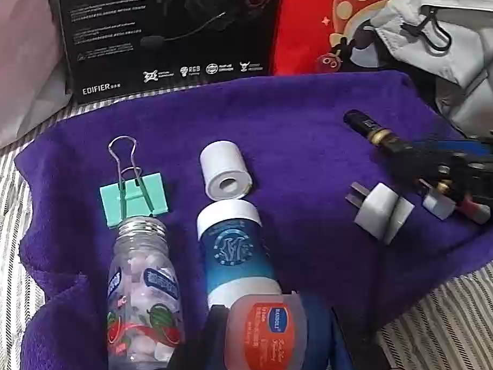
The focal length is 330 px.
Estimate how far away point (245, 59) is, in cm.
31.0
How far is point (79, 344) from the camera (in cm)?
12.6
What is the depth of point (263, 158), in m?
0.249
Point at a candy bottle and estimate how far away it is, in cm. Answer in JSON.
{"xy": [143, 293], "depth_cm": 13.6}
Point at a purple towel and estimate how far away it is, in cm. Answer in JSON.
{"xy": [293, 116], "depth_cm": 28.6}
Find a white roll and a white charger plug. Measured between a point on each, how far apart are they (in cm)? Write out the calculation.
White roll: at (226, 171), depth ≈ 20.0 cm
White charger plug: at (379, 211), depth ≈ 20.0 cm
Gap in the image plane ≈ 9.8 cm
Depth gap = 20.0 - 20.0 = 0.0 cm
Straight-line distance = √(gap in the image plane² + depth gap²) = √(9.8² + 0.0²) = 9.8 cm
